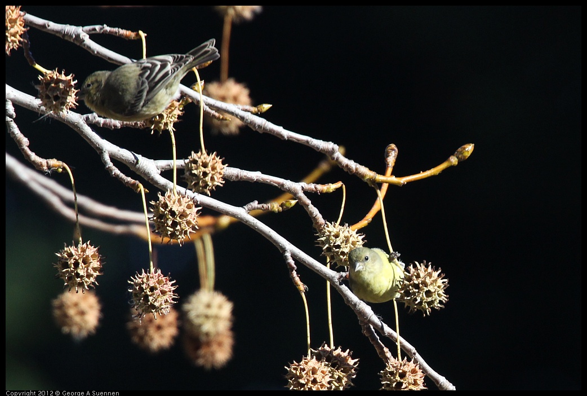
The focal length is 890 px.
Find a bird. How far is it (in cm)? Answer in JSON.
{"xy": [142, 84], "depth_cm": 50.4}
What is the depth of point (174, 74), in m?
0.516
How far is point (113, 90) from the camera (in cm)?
50.6
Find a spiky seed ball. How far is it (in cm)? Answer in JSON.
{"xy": [227, 97], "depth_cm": 67.0}
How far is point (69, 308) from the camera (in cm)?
68.2
